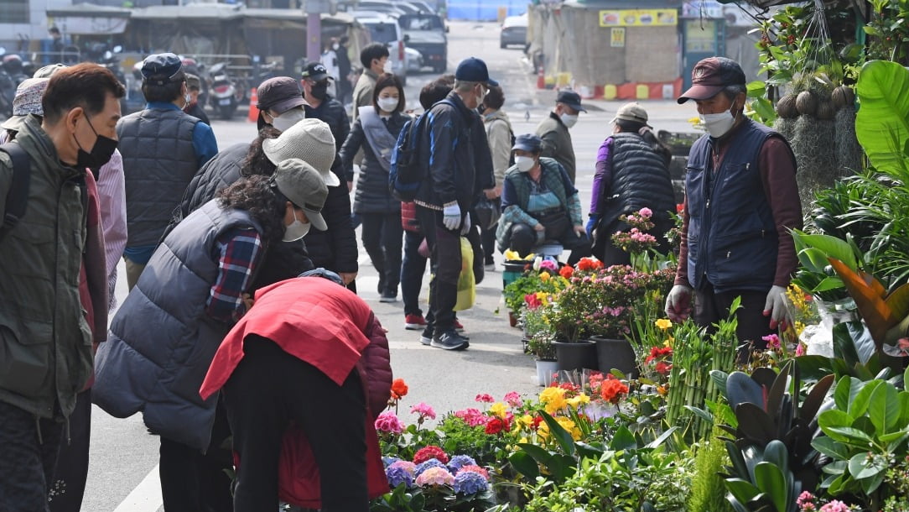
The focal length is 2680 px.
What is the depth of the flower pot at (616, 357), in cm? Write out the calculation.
Edge pixels: (596, 356), (635, 356)
Actual span ≈ 25.5 cm
Apparent span = 635 − 596 = 39 px
Depth = focal length × actual span / apparent span = 2680 × 25.5 / 39 = 1752.3 cm
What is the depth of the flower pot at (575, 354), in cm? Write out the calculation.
Edge pixels: (555, 355), (596, 355)
Actual span ≈ 27.5 cm
Apparent span = 596 − 555 = 41 px
Depth = focal length × actual span / apparent span = 2680 × 27.5 / 41 = 1797.6 cm
